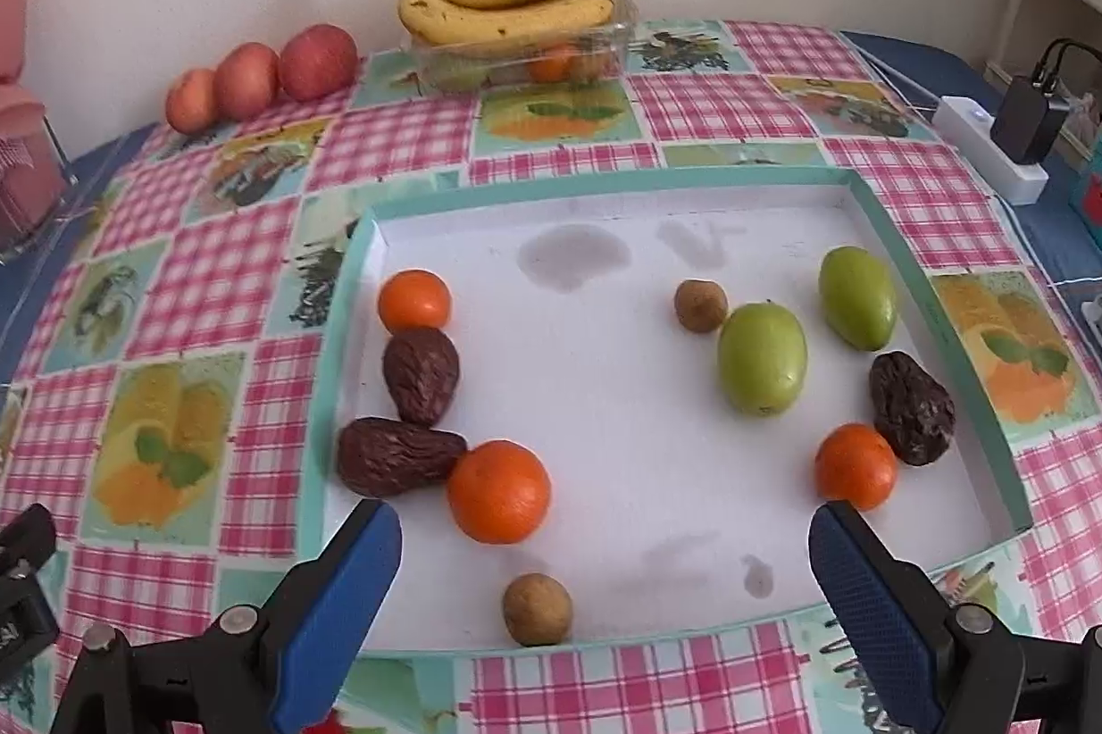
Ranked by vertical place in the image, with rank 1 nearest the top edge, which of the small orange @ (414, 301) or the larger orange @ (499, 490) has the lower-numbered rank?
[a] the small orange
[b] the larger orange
a
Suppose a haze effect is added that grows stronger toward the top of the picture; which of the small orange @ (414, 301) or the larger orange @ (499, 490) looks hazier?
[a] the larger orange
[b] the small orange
b
